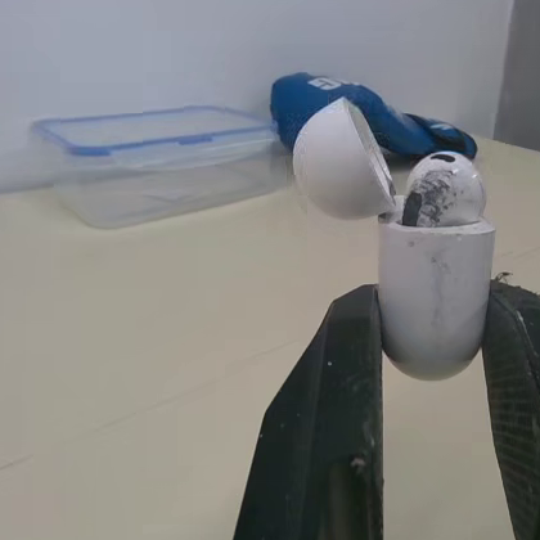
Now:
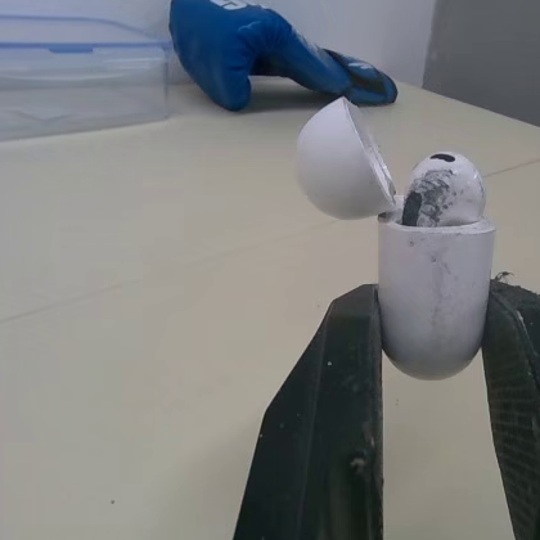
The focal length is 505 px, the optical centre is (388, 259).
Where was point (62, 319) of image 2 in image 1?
[209, 382]
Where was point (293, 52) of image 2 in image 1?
[381, 120]
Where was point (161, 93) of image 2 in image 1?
[267, 169]
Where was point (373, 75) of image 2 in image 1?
[454, 134]
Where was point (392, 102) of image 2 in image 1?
[474, 159]
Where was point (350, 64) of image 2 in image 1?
[432, 127]
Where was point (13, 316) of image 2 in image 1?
[170, 380]
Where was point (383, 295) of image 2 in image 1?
on the gripper
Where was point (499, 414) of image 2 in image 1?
on the gripper
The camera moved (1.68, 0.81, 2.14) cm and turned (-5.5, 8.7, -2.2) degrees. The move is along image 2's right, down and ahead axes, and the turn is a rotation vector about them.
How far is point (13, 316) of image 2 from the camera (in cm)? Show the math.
Match in image 1: (170, 380)
Lens distortion: too large to triangulate
Estimated depth ≈ 23.6 cm
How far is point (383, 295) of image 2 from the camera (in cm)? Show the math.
Match in image 1: it moves with the camera, so can't triangulate
Estimated depth ≈ 8.7 cm
